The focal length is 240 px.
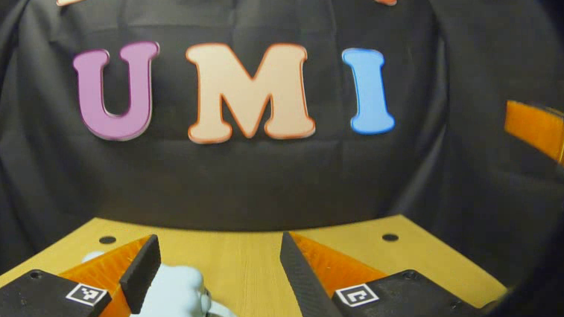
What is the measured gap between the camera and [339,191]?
2.511ft

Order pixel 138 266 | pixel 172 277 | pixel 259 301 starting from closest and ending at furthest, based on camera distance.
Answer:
pixel 138 266 < pixel 172 277 < pixel 259 301

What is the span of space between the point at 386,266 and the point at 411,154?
426 mm

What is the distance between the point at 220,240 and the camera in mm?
642

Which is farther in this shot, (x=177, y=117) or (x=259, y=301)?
(x=177, y=117)

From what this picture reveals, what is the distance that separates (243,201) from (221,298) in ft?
1.190

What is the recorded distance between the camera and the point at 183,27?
1.809ft

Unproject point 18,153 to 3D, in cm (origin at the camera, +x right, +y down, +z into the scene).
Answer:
(-93.8, 2.0, 46.2)

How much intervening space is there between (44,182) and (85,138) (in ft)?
1.111

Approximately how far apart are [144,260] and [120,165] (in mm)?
648

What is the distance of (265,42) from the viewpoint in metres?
0.617

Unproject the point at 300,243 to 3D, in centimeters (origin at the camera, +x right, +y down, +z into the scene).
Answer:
(1.4, 5.8, 13.6)

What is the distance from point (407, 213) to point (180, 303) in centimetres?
77.7

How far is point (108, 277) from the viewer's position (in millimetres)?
74

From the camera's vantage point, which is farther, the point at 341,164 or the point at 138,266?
the point at 341,164

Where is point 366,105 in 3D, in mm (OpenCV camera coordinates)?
(279, -181, 714)

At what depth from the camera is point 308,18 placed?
0.636 m

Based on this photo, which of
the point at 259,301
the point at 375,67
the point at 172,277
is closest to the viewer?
the point at 172,277

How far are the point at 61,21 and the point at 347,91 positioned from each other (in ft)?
3.445

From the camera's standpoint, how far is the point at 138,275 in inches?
3.56

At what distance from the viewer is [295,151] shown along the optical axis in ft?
2.282

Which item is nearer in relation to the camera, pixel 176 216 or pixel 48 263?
pixel 48 263

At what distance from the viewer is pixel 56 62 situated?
18.05 inches
